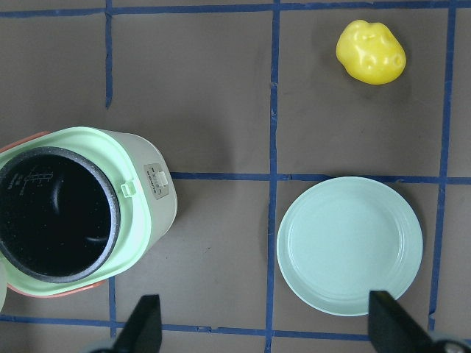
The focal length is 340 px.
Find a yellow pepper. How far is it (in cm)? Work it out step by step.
Pixel: (372, 55)
Edge pixels: (349, 25), (391, 81)
Apparent size = sqrt((391 - 349)^2 + (81 - 25)^2) = 70 px
True size ≈ 9.1 cm
Depth = focal length * true size / apparent size = 340 * 9.1 / 70 = 44.2 cm
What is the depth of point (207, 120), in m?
0.50
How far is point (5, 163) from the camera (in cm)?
37.2
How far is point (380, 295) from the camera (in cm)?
14.0
